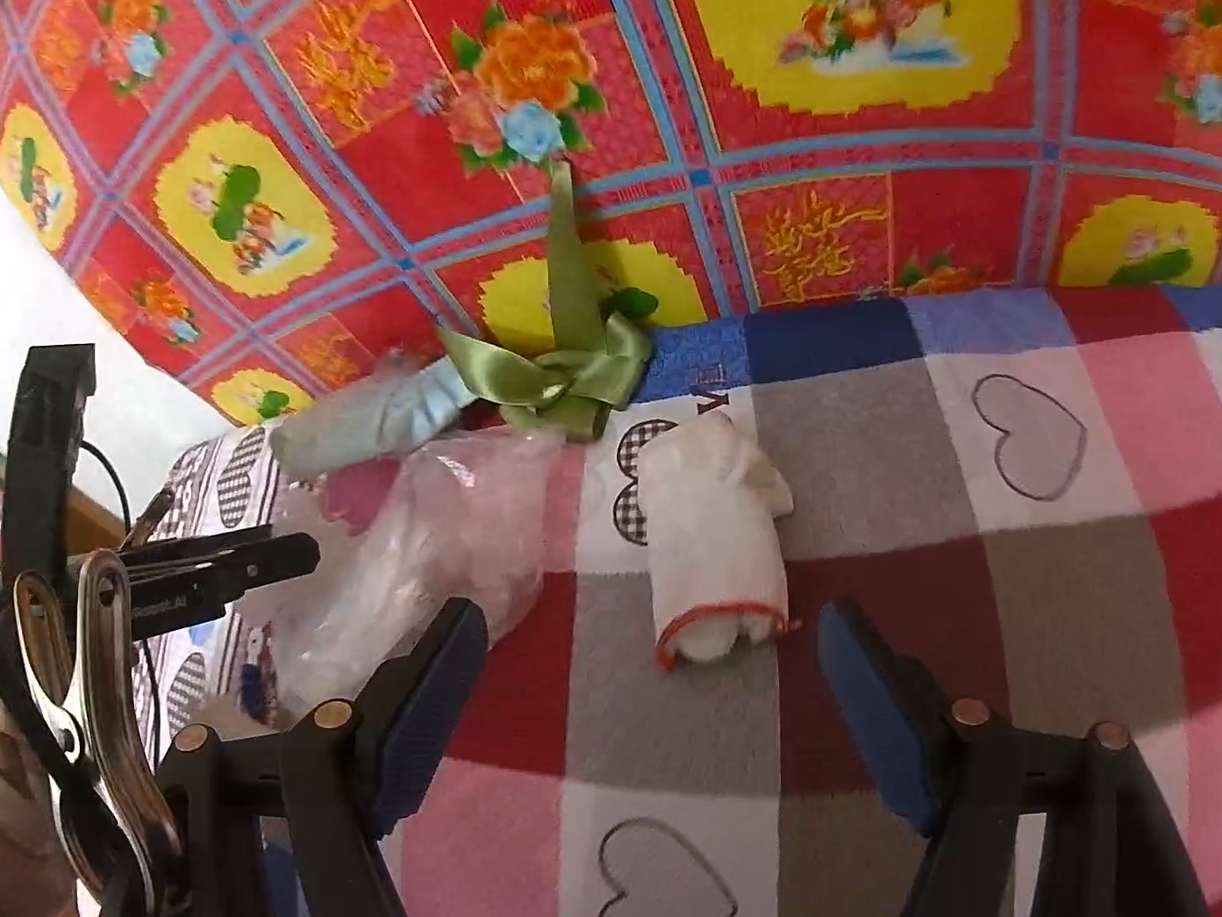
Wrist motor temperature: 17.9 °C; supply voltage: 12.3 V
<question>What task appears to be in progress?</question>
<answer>Picking up a rolled white fabric item</answer>
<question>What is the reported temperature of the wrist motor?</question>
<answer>17.9 °C</answer>
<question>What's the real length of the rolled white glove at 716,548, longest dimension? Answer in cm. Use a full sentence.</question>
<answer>The actual length of the rolled white glove at 716,548 is close to 8.0 cm.</answer>
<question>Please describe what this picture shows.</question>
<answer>A robotic gripper with blue-padded jaws is positioned over a checked, heart-patterned cloth on which lie a rolled white fabric item with a red edge, a green ribbon bow and clear plastic packaging, with a colourful floral fabric behind them.</answer>
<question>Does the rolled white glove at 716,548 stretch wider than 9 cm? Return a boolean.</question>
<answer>false</answer>
